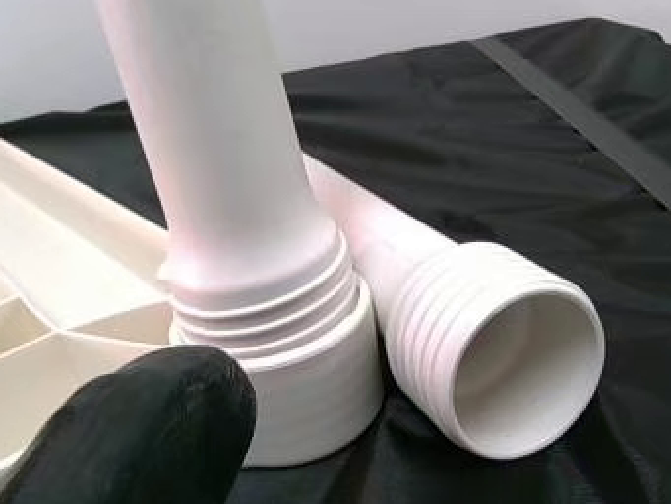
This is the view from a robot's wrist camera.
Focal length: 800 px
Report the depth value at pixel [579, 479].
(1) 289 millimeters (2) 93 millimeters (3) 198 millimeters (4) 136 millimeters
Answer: 3
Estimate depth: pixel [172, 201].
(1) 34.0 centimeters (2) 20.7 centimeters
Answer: 2
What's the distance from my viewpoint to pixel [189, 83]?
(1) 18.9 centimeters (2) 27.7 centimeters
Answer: 1
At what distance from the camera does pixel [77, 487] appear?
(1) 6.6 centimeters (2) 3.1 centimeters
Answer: 1
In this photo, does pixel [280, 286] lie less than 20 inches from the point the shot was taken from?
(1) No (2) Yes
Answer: 2
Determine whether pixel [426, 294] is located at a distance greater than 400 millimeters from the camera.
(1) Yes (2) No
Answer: 2
